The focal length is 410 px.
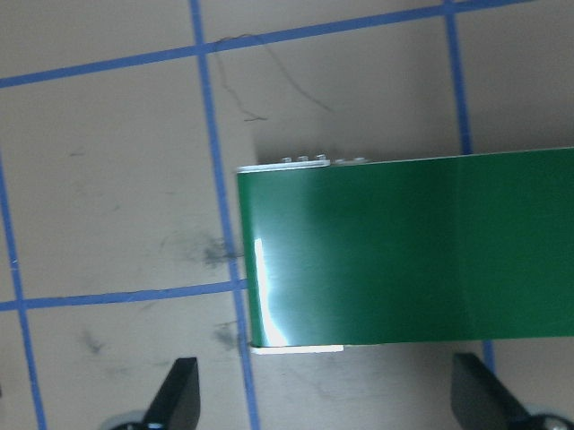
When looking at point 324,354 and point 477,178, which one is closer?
point 477,178

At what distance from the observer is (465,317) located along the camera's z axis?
342mm

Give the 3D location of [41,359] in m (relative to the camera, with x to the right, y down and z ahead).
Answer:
(-0.275, 0.161, 0.455)

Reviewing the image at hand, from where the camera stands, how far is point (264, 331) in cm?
35.8

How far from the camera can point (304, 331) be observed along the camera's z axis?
355mm

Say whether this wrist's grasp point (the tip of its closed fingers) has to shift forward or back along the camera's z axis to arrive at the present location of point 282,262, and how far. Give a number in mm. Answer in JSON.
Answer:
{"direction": "forward", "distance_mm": 193}

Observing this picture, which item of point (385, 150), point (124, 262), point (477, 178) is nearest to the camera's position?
point (477, 178)

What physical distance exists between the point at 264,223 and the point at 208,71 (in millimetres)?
176

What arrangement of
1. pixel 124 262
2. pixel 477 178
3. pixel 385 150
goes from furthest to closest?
pixel 124 262 > pixel 385 150 > pixel 477 178

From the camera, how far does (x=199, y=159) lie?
0.423 metres

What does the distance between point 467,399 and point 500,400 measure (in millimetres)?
21

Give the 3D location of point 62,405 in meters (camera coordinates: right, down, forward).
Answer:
(-0.253, 0.212, 0.456)

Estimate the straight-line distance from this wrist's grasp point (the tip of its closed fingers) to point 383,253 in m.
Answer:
0.198

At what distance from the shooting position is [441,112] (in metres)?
0.397

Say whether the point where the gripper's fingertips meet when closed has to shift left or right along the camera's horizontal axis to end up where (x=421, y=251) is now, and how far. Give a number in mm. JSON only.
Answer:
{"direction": "right", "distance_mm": 96}

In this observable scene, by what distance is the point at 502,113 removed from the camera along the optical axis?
1.286ft

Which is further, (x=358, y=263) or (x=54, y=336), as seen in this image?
(x=54, y=336)

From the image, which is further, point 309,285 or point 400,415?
point 400,415

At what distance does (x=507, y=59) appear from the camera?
1.276ft

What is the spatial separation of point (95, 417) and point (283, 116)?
15.15 inches

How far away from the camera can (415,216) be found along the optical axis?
13.45 inches

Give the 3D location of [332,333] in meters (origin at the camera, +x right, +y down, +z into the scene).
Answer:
(0.035, 0.102, 0.353)

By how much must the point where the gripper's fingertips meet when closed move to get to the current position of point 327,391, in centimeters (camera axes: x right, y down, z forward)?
(2.6, 12.4, 26.5)

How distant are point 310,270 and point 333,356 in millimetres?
123

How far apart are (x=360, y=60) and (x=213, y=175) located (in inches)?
7.24

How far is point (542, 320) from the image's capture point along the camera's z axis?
1.102 ft

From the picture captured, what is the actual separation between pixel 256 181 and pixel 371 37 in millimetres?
185
